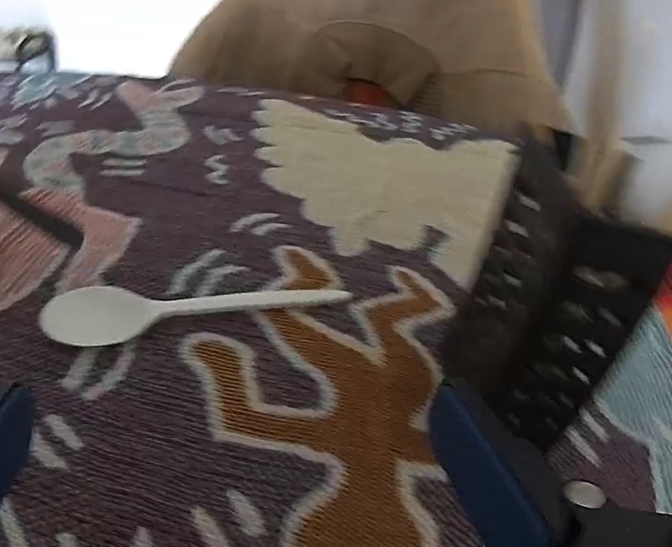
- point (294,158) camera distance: 407 mm
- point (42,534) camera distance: 145 mm
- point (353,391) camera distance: 231 mm
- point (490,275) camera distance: 212 mm
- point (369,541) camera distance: 174 mm
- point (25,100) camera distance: 443 mm
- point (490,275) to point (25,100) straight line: 482 mm
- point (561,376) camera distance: 173 mm
